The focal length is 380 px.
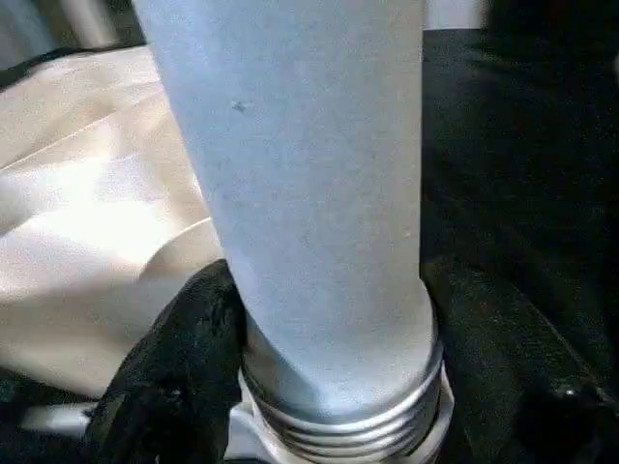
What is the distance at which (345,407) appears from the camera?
0.241 ft

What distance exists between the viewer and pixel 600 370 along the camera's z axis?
0.18 m

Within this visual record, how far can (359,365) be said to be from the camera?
0.233 feet

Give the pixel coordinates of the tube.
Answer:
(301,174)
